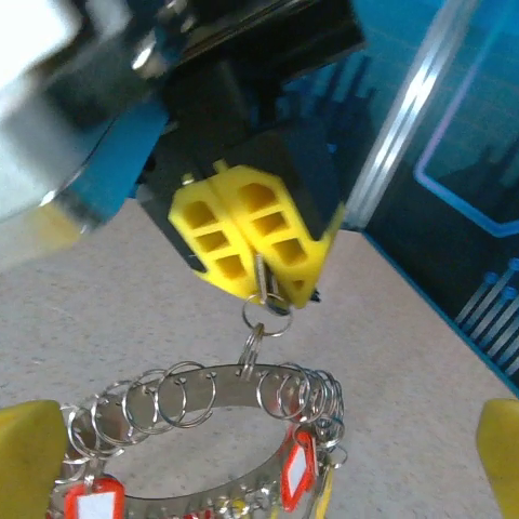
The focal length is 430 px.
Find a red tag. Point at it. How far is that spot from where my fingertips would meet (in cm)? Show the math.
Where the fingertips would meet: at (270, 421), depth ≈ 9.3 cm
Red tag: at (300, 465), depth ≈ 19.5 cm
Forward = object depth − fingertip depth = 19.5 − 9.3 = 10.2 cm
Right of the fingertips ≈ 1.5 cm
Down from the fingertips ≈ 5.9 cm
Total distance = √(forward² + right² + down²) = √(10.2² + 1.5² + 5.9²) = 11.9 cm
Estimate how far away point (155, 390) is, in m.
0.152
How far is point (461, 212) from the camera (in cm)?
70.1
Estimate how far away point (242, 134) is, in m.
0.114
